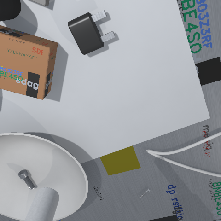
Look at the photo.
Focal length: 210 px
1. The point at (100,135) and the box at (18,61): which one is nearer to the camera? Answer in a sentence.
The box at (18,61) is nearer the lens.
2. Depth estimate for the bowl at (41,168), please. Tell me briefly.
Roughly 32.5 centimetres.
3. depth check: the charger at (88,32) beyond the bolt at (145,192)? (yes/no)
No
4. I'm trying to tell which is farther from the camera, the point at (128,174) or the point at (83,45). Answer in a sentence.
The point at (128,174) is further.
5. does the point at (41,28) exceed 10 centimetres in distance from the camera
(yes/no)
Yes
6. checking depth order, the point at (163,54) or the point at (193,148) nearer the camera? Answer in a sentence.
The point at (163,54) is closer to the camera.
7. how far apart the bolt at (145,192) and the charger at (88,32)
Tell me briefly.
Looks like 26.1 centimetres.
